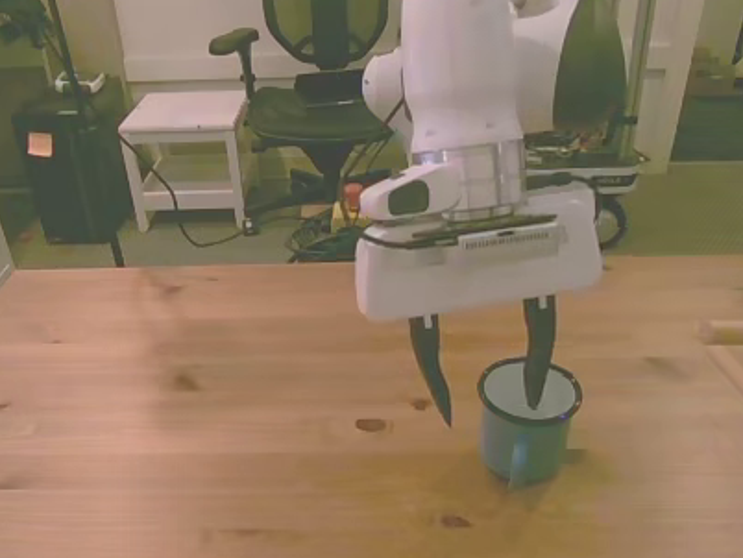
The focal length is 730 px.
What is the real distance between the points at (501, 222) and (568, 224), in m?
0.06
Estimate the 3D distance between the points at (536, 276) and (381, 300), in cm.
12.8
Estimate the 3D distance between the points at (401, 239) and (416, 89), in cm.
11.1
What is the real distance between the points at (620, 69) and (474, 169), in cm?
15.8
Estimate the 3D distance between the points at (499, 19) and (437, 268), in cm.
18.7
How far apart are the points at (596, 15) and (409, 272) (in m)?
0.25
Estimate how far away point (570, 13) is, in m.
0.59
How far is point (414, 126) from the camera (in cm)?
56.1
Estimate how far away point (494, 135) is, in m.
0.53
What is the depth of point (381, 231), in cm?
55.0
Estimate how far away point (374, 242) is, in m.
0.55
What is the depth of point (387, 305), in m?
0.57
